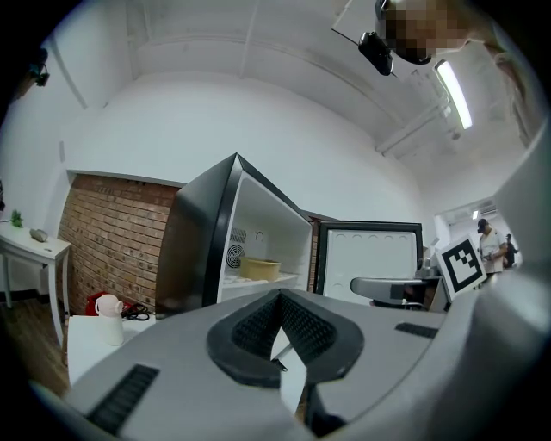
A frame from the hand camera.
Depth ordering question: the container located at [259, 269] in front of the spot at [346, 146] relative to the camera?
yep
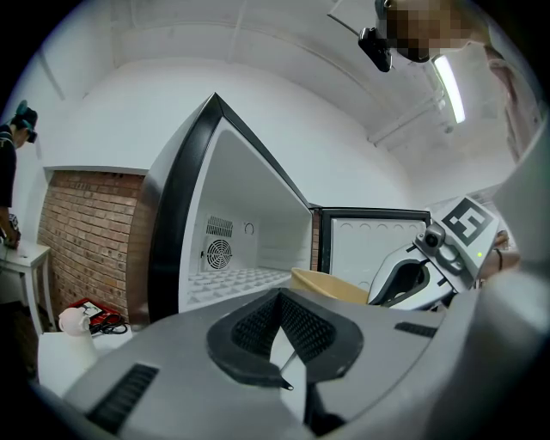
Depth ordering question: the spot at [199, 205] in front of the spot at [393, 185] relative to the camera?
yep
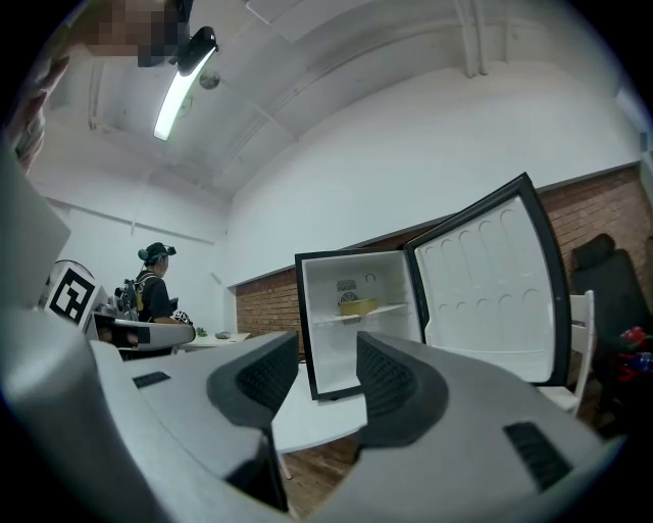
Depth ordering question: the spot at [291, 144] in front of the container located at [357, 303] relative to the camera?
nope
